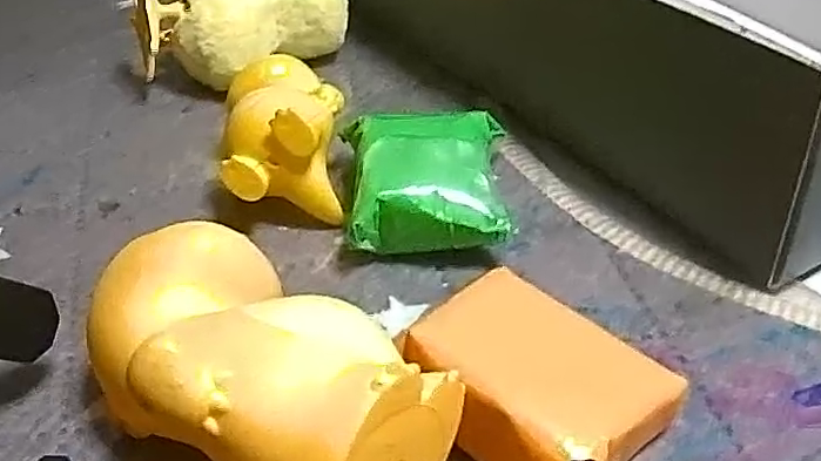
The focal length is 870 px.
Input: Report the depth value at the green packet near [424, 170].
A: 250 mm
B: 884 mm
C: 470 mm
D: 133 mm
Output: A: 250 mm
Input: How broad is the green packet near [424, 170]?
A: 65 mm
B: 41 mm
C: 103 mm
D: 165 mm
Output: B: 41 mm
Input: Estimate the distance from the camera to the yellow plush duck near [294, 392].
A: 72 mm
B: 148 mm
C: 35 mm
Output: B: 148 mm
